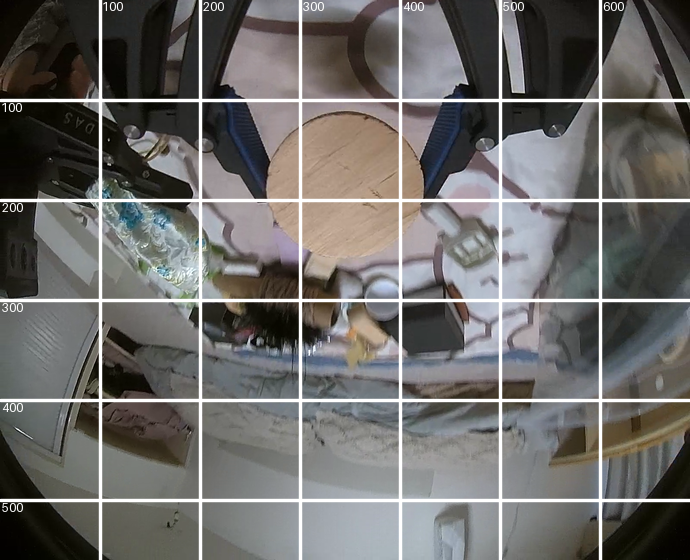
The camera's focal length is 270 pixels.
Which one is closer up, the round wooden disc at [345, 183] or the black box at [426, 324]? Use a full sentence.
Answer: Between the round wooden disc at [345, 183] and the black box at [426, 324], the one that comes first in depth is the round wooden disc.
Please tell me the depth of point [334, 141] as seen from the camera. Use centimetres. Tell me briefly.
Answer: From the lens, point [334, 141] is about 9.2 cm away.
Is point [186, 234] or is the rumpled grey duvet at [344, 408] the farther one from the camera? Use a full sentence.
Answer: Ranking point [186, 234] and the rumpled grey duvet at [344, 408] by depth, the farther comes out as the rumpled grey duvet at [344, 408].
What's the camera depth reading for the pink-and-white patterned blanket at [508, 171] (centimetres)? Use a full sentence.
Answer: From the lens, the pink-and-white patterned blanket at [508, 171] is about 20.0 cm away.
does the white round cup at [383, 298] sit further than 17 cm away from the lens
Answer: Yep.
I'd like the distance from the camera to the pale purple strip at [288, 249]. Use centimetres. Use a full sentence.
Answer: In this image, the depth of the pale purple strip at [288, 249] is roughly 33.2 cm.
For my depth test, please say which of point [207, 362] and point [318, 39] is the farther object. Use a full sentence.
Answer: Given point [207, 362] and point [318, 39], the farther one from the lens is point [207, 362].
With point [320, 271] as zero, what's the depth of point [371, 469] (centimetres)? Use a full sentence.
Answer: In this image, point [371, 469] is behind point [320, 271] by roughly 59.5 cm.
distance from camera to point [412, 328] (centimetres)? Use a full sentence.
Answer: The distance from the camera to point [412, 328] comes out to 34.3 cm.
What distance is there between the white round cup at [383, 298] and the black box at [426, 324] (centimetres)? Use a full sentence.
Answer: The real-world distance between the white round cup at [383, 298] and the black box at [426, 324] is approximately 6.7 cm.
